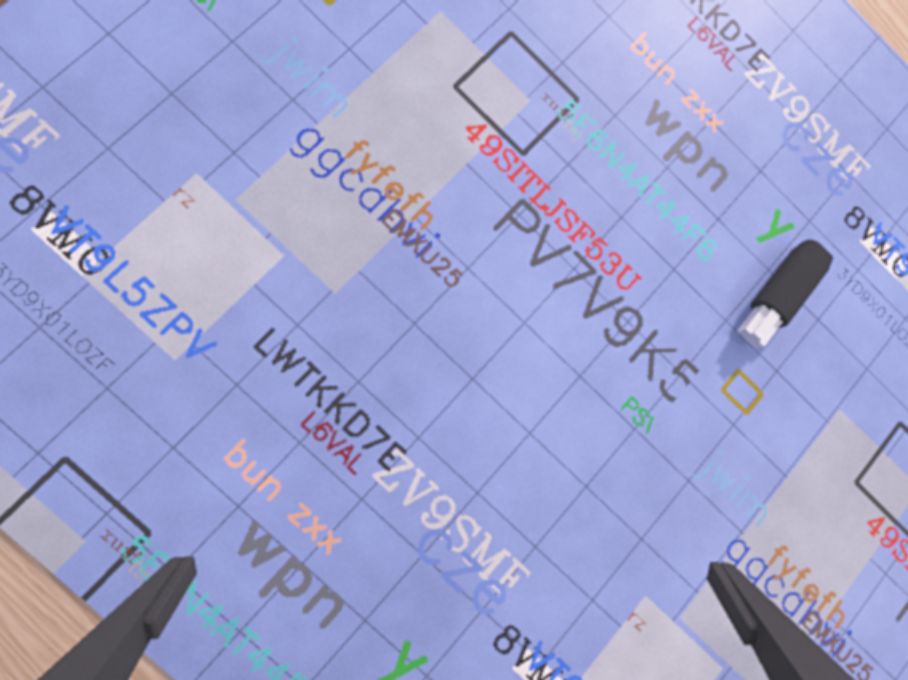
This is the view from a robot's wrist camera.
Question: Quick one: lateral offset from the jaws to the surface at <125, 279> (metres)? Round it.
Answer: Estimate: 0.13 m to the left.

Question: Tell me if the plug is further right than the fingers. (yes/no)
Answer: Yes.

Question: Tell me the sideways offset of the surface at <32, 156> relative to the end effector. Give it in metres. Round it.
Answer: 0.17 m to the left or so.

Question: Horizontal and vertical move so the jaws point at the surface at <462, 77> (metres)? Round it.
Answer: Go 0.00 m to the right and 0.11 m up.

Question: After a 0.08 m push forward along its pointing axis, is the end effector still shy of the plug? (yes/no)
Answer: Yes.

Question: In this camera frame, is the plug above or below where the gripper is pointing, i.e. should it move up or down?
Answer: Go up.

